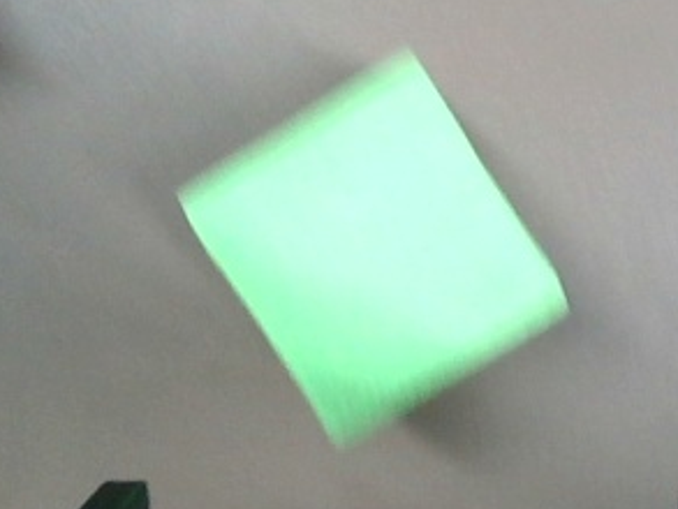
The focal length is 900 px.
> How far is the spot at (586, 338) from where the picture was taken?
0.247 m
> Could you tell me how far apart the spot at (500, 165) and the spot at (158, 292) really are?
0.100 m
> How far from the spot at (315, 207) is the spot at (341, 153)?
0.012 m
